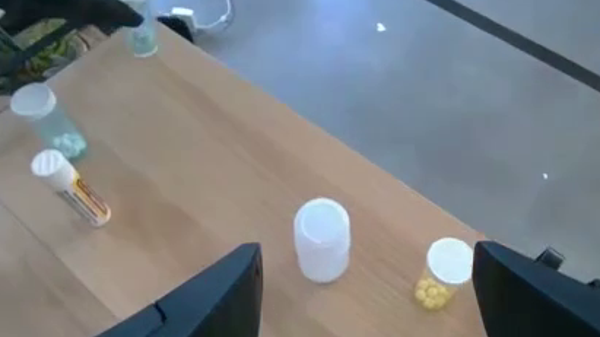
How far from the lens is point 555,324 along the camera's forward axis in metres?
0.071

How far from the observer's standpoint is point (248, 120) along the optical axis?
392 mm

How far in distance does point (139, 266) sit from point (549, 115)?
1605 millimetres

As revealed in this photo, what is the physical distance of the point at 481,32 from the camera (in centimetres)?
180.4

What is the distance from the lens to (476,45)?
1768mm

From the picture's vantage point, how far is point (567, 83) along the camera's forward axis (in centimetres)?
165.7

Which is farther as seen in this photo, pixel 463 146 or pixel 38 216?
pixel 463 146

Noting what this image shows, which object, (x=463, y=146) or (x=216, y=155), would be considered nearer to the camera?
(x=216, y=155)

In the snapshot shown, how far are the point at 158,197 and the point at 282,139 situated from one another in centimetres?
10.4

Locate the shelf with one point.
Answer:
[221, 180]

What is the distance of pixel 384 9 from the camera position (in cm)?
189.2

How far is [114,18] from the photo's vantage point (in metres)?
0.339

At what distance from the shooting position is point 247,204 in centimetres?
35.1

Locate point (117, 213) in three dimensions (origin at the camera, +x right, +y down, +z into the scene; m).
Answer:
(-0.130, 0.033, 0.348)

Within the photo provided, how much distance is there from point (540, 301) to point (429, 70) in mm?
1732

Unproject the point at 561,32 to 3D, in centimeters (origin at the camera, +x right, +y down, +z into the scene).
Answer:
(102.1, -53.1, 179.1)

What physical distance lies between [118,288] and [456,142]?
54.45 inches

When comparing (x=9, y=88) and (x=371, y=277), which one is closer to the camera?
(x=371, y=277)
